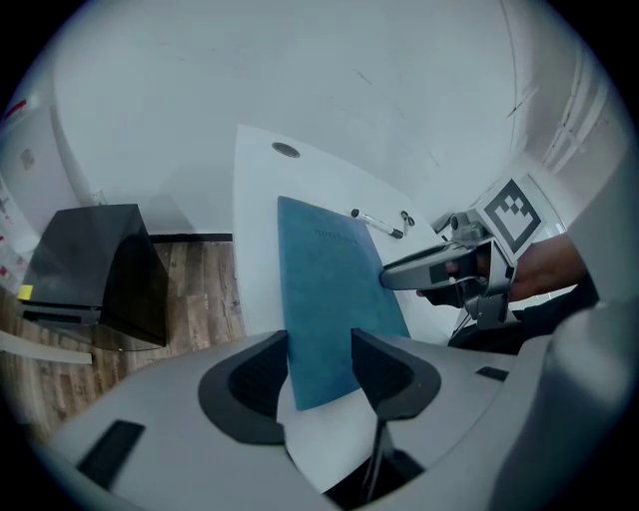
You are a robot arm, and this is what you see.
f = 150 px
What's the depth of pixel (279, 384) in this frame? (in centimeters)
Pixel (279, 384) sits about 8.9 cm away.

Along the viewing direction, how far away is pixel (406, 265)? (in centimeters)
Somewhere near 16.3 cm.

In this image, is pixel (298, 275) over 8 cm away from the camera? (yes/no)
yes

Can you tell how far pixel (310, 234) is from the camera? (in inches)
Estimated at 6.5 in.

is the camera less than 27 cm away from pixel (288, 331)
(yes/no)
yes

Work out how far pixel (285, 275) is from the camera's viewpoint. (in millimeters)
Around 135 mm.

